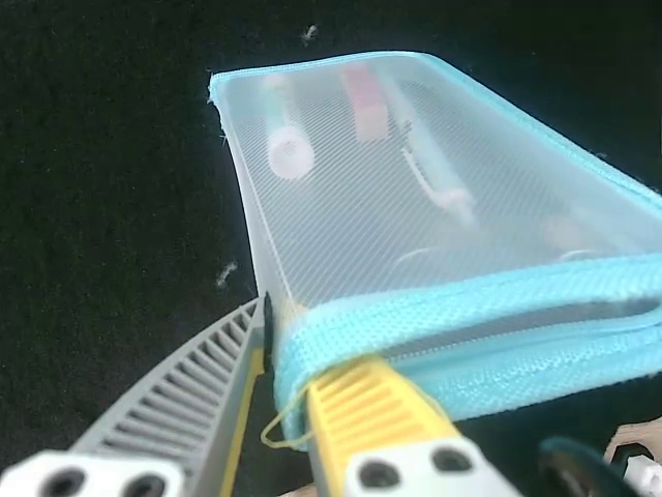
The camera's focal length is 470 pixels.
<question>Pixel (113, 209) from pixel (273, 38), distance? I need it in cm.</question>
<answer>14.0 cm</answer>
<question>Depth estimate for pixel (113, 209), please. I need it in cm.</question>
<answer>27.7 cm</answer>
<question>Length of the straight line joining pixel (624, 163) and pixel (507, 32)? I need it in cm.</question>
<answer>10.6 cm</answer>
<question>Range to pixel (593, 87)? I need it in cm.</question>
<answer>28.7 cm</answer>
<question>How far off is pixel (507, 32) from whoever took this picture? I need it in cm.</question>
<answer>28.9 cm</answer>
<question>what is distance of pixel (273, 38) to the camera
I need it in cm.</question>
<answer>28.7 cm</answer>
